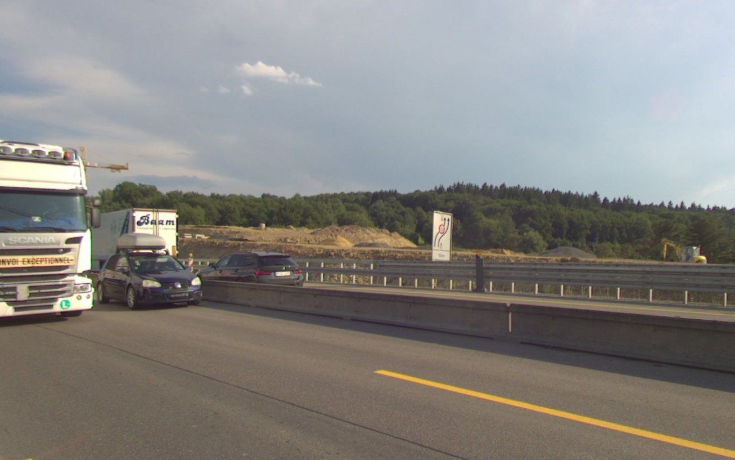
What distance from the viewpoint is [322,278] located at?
15.7 meters

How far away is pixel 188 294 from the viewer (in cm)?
1557

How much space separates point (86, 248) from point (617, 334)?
10948 mm

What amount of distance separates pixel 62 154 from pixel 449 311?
31.6ft

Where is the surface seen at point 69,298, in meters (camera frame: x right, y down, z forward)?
(-6.34, 1.43, 12.31)

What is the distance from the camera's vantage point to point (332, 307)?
40.3ft

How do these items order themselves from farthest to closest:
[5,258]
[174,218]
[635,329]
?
[174,218]
[5,258]
[635,329]

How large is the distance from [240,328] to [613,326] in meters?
6.66

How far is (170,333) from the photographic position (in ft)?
34.1

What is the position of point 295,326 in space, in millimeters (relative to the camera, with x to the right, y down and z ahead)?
(-1403, 1838, 11102)

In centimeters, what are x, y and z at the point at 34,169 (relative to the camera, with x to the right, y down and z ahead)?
(-693, -122, 1209)

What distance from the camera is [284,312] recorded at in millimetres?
13739

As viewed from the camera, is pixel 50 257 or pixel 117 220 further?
pixel 117 220

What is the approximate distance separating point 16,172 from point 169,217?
69.7 feet

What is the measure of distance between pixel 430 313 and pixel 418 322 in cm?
34

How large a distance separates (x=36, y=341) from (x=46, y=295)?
2733mm

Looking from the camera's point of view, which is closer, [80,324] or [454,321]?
[454,321]

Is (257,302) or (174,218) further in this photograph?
(174,218)

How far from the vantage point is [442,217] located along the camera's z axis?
23577 mm

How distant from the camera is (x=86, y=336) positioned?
32.5 ft

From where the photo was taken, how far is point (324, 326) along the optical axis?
36.0 ft

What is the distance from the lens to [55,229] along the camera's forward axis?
487 inches

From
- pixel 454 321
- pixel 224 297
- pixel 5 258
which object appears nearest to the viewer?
pixel 454 321
